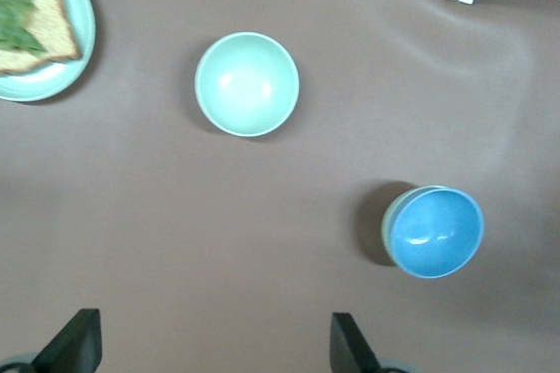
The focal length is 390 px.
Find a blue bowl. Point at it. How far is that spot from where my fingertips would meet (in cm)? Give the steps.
Where the fingertips would meet: at (216, 333), depth ≈ 16.4 cm
Blue bowl: at (433, 226), depth ≈ 59.5 cm
Ahead = object depth - fingertip depth = 59.5 - 16.4 = 43.1 cm
Right of the fingertips ≈ 30.5 cm
Down from the fingertips ≈ 0.0 cm
Straight-line distance = √(ahead² + right² + down²) = √(43.1² + 30.5² + 0.0²) = 52.8 cm
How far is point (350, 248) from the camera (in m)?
0.605
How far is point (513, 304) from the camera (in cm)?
63.7
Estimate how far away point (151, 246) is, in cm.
58.1
